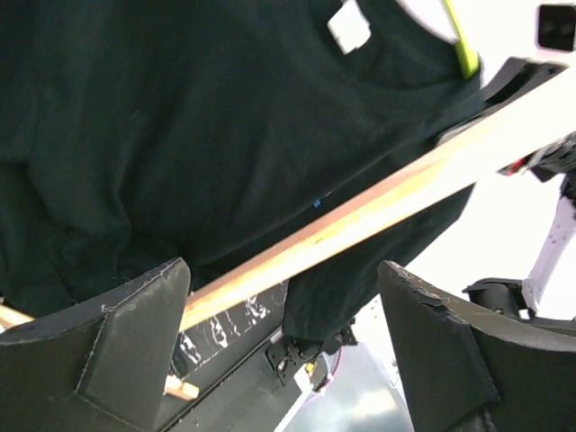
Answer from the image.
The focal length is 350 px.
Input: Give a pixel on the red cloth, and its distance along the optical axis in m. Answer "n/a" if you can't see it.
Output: n/a
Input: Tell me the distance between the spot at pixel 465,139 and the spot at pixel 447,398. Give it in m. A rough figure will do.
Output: about 0.14 m
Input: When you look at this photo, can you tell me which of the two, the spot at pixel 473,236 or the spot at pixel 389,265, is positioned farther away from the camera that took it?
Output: the spot at pixel 473,236
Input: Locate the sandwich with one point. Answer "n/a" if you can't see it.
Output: n/a
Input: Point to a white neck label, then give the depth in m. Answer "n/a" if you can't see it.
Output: 346,25, 0.26 m
